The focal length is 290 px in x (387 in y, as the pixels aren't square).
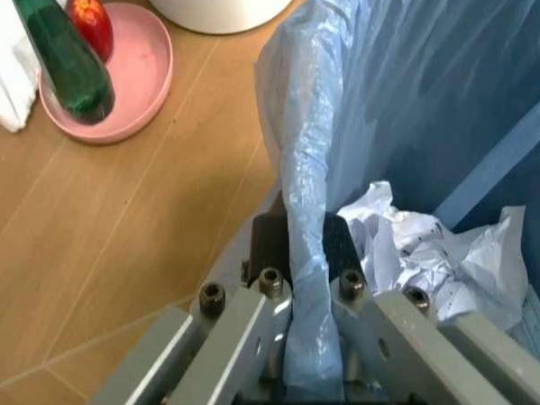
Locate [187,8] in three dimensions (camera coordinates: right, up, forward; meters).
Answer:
(-0.144, 0.252, 0.507)

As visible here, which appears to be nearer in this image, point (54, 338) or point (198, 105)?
point (54, 338)

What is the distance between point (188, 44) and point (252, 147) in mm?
200

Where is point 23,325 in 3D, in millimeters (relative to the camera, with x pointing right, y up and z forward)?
(-320, -119, 375)

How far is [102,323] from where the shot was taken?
380mm

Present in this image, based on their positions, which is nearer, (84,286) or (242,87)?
(84,286)

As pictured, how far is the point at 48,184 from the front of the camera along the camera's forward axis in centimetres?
43.7

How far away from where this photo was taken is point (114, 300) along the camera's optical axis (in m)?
0.39

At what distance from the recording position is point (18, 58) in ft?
1.41

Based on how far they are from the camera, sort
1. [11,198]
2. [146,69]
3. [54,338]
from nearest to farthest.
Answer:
[54,338] → [11,198] → [146,69]

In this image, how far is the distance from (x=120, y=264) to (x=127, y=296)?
0.04 m

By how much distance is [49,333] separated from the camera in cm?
37.3

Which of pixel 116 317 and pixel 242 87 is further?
pixel 242 87

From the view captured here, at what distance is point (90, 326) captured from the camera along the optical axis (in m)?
0.38

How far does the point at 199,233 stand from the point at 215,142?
117 mm

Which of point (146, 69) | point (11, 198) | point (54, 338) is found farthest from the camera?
point (146, 69)

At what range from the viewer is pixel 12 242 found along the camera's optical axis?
0.41 meters

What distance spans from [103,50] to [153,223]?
0.24m

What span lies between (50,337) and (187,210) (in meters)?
0.21

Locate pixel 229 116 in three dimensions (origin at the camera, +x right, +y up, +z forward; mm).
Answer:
(-67, 106, 487)

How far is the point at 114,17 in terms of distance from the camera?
0.52 metres

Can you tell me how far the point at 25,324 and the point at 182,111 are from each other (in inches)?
12.20

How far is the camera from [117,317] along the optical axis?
0.38 meters
